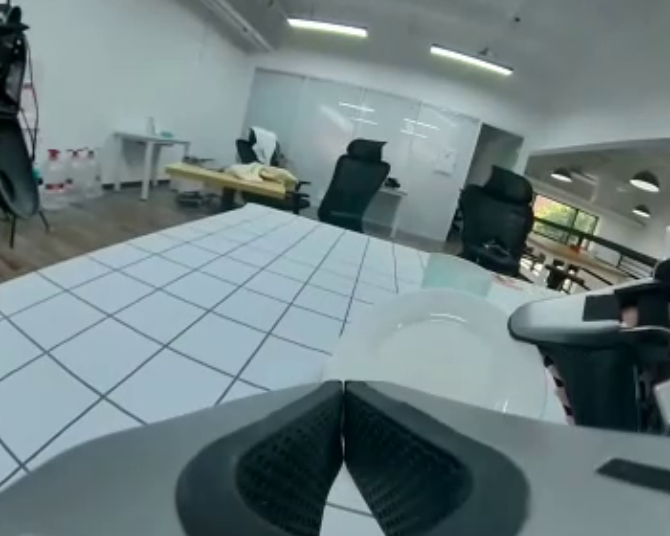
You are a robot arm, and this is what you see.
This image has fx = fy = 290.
From the viewpoint of this photo, point x=579, y=110 is 3.10 m away.
From the viewpoint of this photo, point x=424, y=152 is 4.78 m away.
From the viewpoint of this photo, point x=217, y=66 is 3.99 m away.
